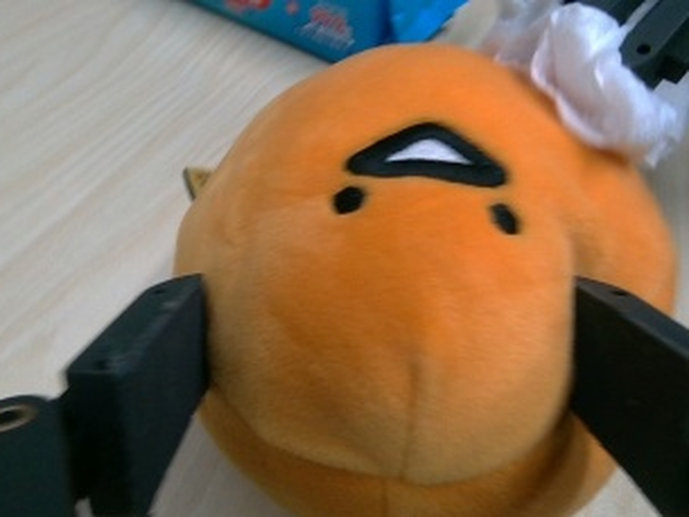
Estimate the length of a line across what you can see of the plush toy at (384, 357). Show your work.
Physical span ≈ 9.6 cm
Opposite edges: (274, 497), (565, 129)
Apparent span = √((565 − 274)² + (497 − 129)²) = 469 px
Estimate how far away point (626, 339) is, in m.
0.07
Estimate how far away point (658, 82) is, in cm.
12.5
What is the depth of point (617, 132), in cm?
10.9
